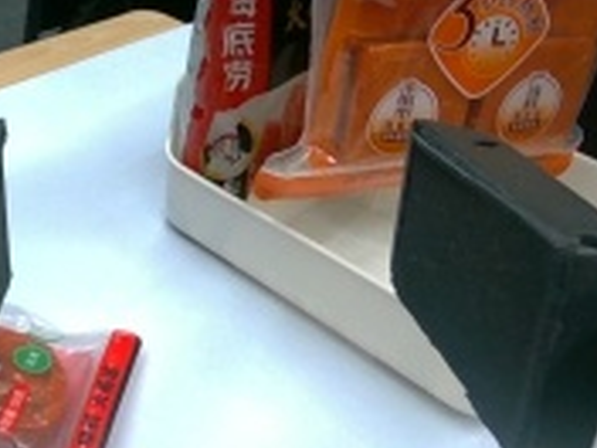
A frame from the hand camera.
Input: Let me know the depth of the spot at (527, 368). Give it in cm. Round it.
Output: 9 cm.
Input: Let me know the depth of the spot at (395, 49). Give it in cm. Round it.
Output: 34 cm.
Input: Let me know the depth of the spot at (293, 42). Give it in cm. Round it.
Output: 40 cm.
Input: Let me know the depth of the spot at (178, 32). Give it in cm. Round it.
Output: 68 cm.
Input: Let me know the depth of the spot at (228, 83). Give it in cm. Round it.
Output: 39 cm.
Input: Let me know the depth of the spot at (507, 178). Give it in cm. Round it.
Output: 10 cm.
